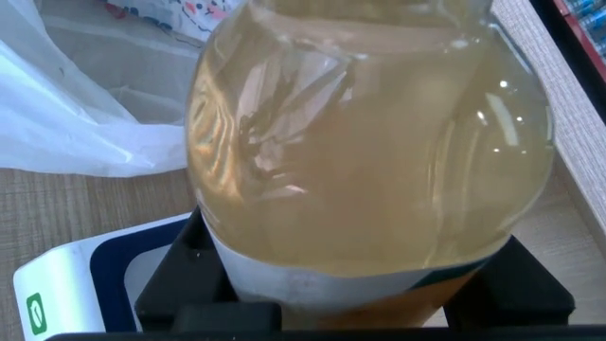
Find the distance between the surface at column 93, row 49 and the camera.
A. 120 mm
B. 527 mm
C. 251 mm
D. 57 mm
C. 251 mm

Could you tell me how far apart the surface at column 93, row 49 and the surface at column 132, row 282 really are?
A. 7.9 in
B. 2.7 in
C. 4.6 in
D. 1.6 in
A. 7.9 in

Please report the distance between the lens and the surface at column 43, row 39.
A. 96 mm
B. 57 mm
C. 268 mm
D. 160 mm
D. 160 mm

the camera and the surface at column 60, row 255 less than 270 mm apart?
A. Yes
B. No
A. Yes

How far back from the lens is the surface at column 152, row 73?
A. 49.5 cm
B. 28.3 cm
B. 28.3 cm

